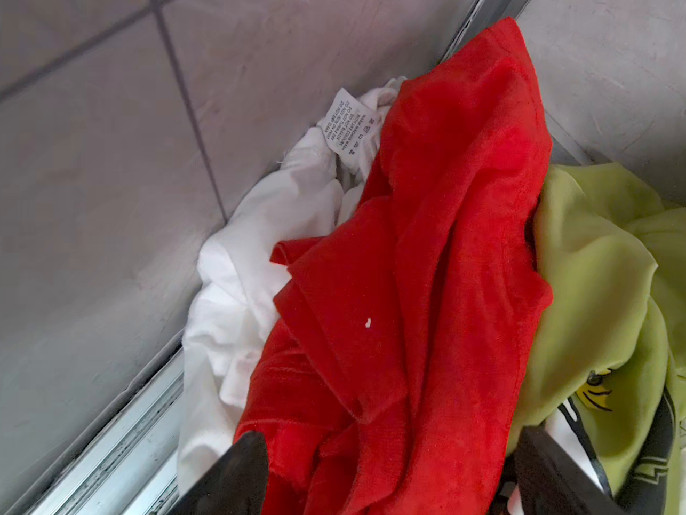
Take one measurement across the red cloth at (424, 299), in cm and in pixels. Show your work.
True size: about 11.7 cm
Opposite edges: (273, 256), (534, 331)
Size in the image = sqrt((534 - 273)^2 + (331 - 256)^2) = 272 px
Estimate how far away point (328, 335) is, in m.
0.129
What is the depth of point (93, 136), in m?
0.080
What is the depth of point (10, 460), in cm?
15.7
